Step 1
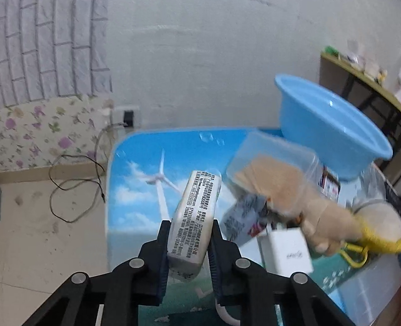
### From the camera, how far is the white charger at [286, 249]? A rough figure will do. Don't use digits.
Fourteen centimetres

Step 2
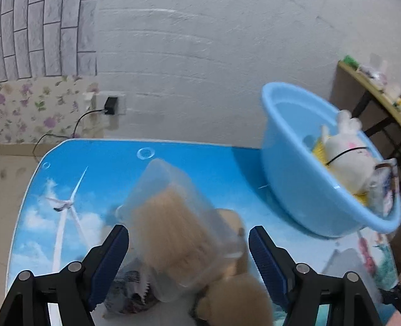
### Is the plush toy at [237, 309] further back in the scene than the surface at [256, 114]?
No

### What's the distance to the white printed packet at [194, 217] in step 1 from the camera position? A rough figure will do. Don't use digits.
Eleven centimetres

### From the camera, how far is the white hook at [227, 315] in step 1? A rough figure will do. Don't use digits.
Eleven centimetres

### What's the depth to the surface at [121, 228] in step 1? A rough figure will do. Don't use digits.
Sixteen centimetres

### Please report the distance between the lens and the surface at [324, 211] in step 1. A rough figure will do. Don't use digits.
Fifteen centimetres

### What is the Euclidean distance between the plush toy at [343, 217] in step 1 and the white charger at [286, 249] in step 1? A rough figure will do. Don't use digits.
Six centimetres

